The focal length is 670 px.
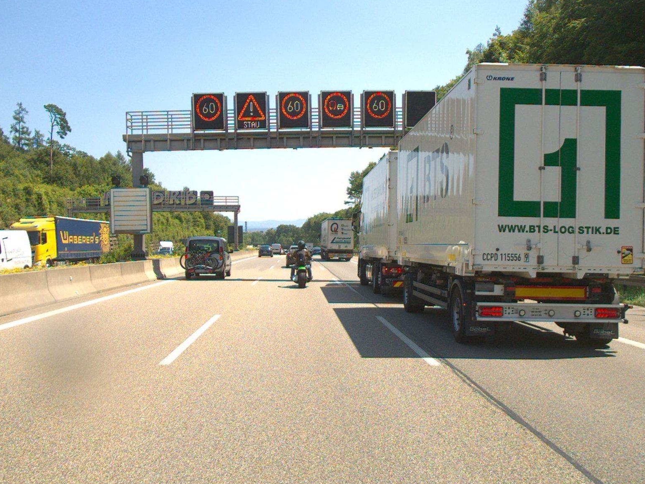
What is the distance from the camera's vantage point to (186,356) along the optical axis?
934cm

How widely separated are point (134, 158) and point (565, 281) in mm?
24130

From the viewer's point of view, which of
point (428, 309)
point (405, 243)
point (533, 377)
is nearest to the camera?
point (533, 377)

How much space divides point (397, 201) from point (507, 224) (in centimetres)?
896

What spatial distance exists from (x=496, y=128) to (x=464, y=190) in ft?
4.72

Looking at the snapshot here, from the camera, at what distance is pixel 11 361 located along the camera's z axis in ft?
29.3

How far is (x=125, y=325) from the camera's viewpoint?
1286 centimetres

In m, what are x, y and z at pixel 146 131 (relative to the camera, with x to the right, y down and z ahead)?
(-8.10, -4.85, 30.85)

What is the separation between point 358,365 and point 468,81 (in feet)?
14.8

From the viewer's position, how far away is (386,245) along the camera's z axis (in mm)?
19316

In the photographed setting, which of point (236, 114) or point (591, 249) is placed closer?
point (591, 249)

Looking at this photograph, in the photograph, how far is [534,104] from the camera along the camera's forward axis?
9.14 meters

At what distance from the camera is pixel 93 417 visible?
598 cm

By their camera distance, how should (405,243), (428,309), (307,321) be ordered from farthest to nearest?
1. (405,243)
2. (428,309)
3. (307,321)

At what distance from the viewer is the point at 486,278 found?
10.9 meters

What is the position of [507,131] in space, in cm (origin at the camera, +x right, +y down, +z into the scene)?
(251, -143, 916)

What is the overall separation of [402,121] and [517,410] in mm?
25117

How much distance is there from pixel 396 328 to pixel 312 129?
1906 cm

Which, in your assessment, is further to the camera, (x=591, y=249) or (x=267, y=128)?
(x=267, y=128)

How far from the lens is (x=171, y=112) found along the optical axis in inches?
1190

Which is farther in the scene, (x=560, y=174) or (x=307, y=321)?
(x=307, y=321)

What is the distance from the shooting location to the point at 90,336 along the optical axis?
11252 millimetres

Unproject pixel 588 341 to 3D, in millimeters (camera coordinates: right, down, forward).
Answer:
(4008, 1428, 10239)
